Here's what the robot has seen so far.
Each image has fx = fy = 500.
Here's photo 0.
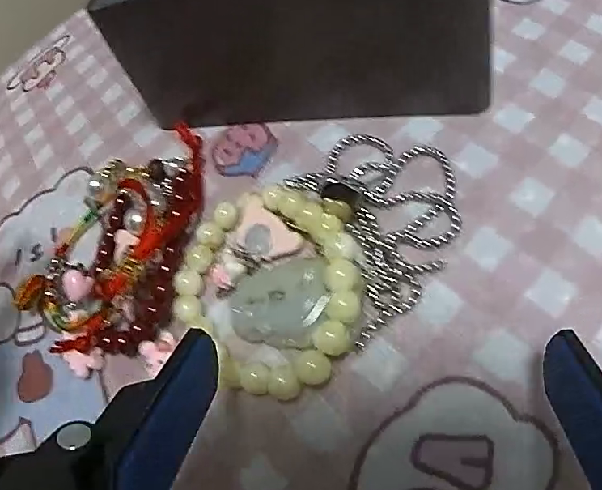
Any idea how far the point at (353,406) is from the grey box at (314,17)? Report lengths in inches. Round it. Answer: 5 inches
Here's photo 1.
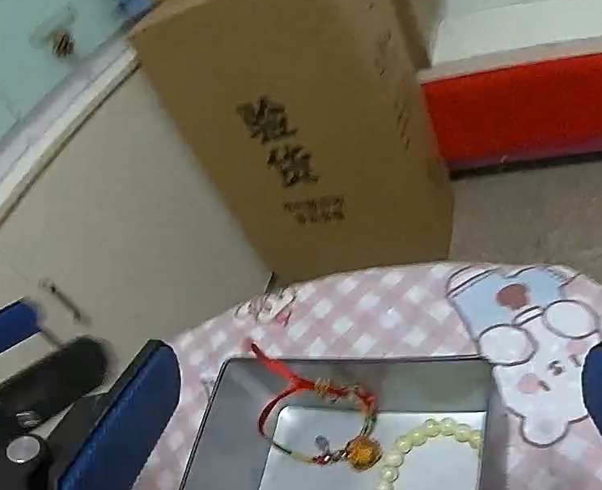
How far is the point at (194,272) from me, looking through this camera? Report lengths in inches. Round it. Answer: 44 inches
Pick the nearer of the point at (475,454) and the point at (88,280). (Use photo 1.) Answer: The point at (475,454)
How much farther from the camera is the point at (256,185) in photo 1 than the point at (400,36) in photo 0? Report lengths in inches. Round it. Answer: 38 inches
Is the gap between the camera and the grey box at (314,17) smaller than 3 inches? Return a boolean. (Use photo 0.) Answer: False
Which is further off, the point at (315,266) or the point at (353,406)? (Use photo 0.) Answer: The point at (315,266)
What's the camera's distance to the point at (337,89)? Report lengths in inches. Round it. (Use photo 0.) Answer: 7 inches
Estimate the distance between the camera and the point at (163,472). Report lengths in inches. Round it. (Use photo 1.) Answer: 12 inches
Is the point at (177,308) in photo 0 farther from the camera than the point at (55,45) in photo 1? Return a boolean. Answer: False
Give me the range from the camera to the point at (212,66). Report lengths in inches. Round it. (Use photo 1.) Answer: 35 inches
